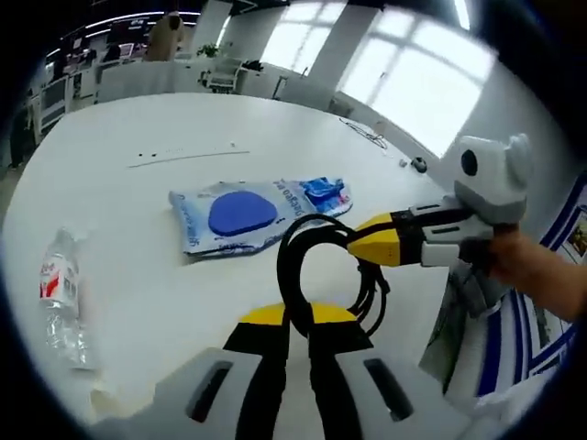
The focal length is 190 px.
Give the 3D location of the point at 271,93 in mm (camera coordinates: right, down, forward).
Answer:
(-492, -2194, 2890)

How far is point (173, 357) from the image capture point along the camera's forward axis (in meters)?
0.124

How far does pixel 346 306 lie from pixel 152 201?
0.334 meters

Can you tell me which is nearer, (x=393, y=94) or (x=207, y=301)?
(x=207, y=301)

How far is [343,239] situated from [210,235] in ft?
0.567

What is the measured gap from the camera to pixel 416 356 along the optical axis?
0.711 feet

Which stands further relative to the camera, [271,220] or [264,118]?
[264,118]

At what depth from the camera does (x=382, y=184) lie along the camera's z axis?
645 millimetres

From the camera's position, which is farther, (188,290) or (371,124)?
(371,124)

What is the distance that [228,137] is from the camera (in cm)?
45.6

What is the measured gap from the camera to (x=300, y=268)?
145 mm

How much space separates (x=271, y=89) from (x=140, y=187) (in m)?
3.396

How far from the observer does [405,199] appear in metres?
0.659

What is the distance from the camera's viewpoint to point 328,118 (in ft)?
3.767

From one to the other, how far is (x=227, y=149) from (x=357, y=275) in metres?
0.386

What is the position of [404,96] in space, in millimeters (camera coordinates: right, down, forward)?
(1259, -1439, 1703)

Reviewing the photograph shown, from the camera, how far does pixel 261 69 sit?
8.477 ft

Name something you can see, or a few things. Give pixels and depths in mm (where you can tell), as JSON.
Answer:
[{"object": "white table", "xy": [183, 119], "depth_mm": 452}, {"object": "black cable", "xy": [303, 266]}]
